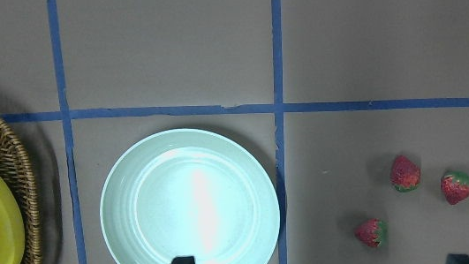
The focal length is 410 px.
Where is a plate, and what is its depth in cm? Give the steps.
Position in the image: (185, 192)
Edges: (101, 195), (279, 231)
Span in pixels = sqrt((279 - 101)^2 + (231 - 195)^2) = 182 px
Physical span ≈ 19.9 cm
Distance from the camera = focal length * physical span / span in pixels = 410 * 19.9 / 182 = 44.8 cm
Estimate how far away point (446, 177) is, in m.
0.45
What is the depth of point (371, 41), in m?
0.43
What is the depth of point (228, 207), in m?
0.47
